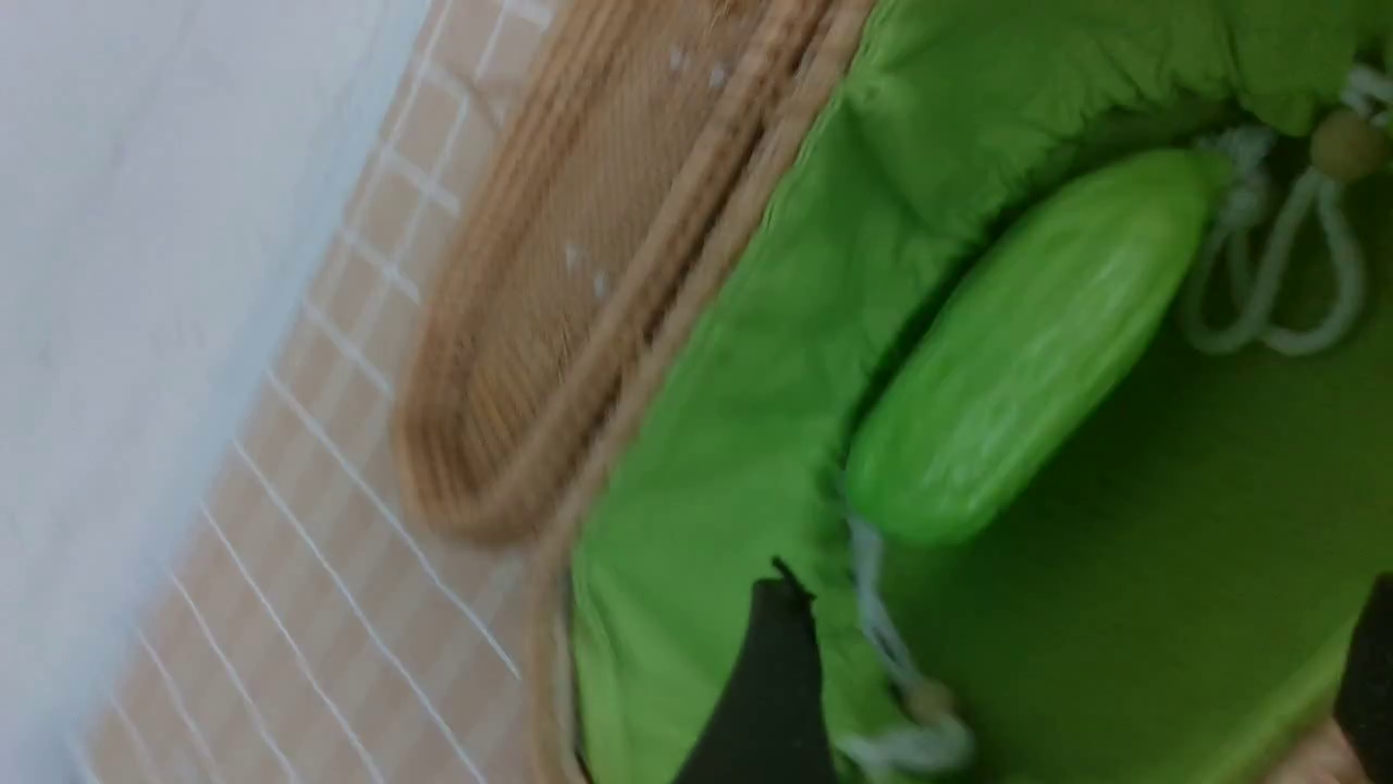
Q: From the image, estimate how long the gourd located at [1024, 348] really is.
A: Best guess, 113 mm.
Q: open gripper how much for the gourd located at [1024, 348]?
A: The gourd located at [1024, 348]: about 43 mm.
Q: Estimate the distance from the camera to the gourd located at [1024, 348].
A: Its depth is about 226 mm.
